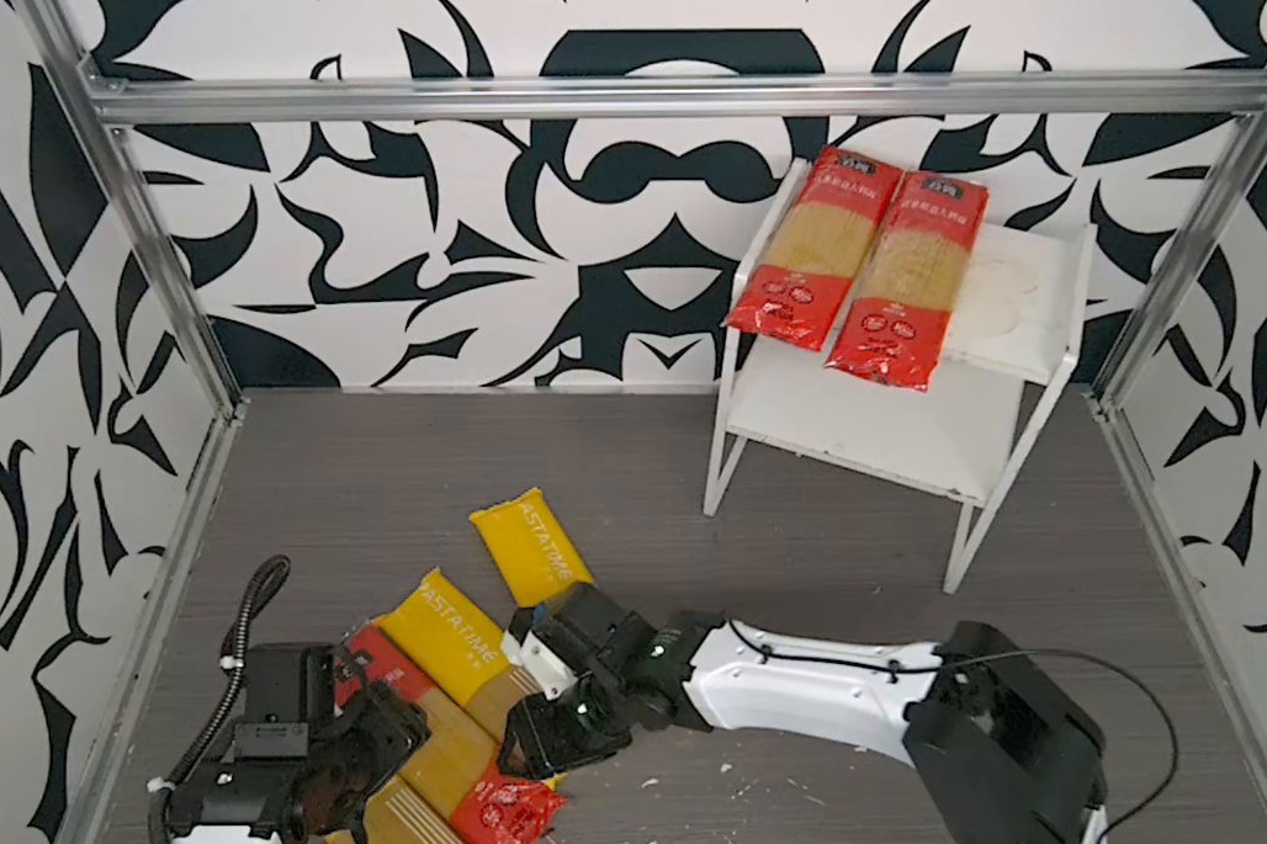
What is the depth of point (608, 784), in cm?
90.8
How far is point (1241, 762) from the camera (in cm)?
92.8
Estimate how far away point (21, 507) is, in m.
0.879
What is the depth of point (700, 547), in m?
1.098
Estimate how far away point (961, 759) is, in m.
0.502
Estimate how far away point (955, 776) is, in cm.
50.8
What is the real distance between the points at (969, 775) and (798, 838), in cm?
41.5
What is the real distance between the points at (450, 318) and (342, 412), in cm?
21.9
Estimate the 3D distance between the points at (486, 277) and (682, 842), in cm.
69.5
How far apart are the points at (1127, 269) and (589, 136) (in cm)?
68.4
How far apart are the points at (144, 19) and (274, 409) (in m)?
0.494
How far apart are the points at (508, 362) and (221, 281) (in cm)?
36.7
